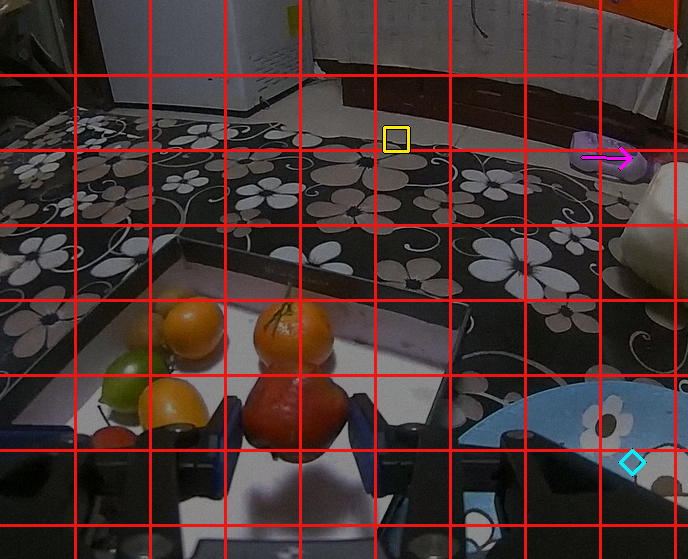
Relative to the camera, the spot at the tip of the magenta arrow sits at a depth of 132 cm.
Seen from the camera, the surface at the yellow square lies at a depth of 159 cm.
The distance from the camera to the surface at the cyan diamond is 18 cm.
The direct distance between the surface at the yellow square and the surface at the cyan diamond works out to 150 cm.
